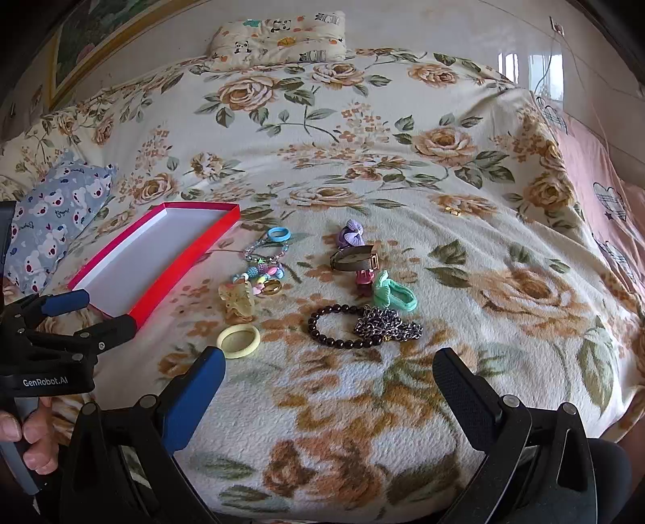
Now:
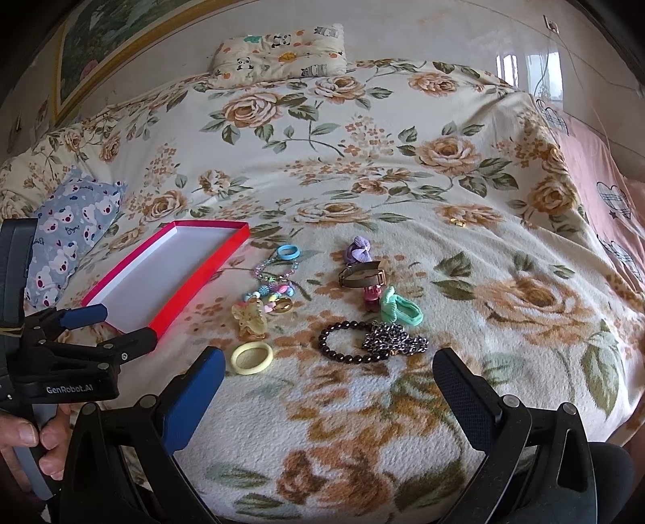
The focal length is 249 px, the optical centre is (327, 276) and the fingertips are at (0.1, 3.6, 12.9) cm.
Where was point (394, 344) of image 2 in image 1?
[387, 330]
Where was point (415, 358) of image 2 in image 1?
[408, 344]
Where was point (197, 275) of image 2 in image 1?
[184, 257]
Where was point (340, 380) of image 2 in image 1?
[330, 366]
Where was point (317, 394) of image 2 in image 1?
[305, 380]
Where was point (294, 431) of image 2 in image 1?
[281, 419]
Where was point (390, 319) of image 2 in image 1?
[383, 304]
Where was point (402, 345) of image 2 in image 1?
[395, 331]
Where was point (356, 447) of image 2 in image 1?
[347, 438]
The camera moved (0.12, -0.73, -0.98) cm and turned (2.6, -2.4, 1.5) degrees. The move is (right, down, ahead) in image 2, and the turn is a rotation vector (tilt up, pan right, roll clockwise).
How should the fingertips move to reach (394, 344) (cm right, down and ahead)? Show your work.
In image 1: (387, 330)
Lens distortion: small
Without the rotation = (387, 330) rotated by (-2.6, 2.4, -1.5) degrees = (400, 341)
Parallax in x = 400 - 394 = 6 px, too small to triangulate
Estimated depth ≈ 20.5 cm
Right of the camera ≈ 5.8 cm
Down from the camera ≈ 5.9 cm
From the fingertips = (right, down, depth) - fingertips = (5.8, 5.9, 20.5) - (0.1, 3.6, 12.9) = (5.7, 2.3, 7.6) cm
Is that point where the fingertips would close? no
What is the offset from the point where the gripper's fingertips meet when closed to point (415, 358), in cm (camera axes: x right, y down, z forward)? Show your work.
In image 1: (408, 344)
Lens distortion: small
Without the rotation = (408, 344) rotated by (-2.6, 2.4, -1.5) degrees = (423, 355)
Parallax in x = 423 - 415 = 8 px, too small to triangulate
Estimated depth ≈ 19.3 cm
Right of the camera ≈ 7.4 cm
Down from the camera ≈ 6.9 cm
From the fingertips = (right, down, depth) - fingertips = (7.4, 6.9, 19.3) - (0.1, 3.6, 12.9) = (7.3, 3.3, 6.4) cm
Is that point where the fingertips would close? no
